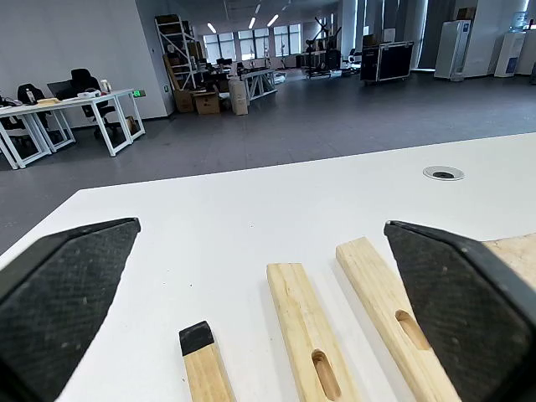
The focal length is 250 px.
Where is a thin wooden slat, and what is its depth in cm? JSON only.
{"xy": [322, 378], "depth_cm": 17.3}
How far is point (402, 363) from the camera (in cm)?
16.9
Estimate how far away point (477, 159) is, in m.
0.461
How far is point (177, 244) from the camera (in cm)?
34.1
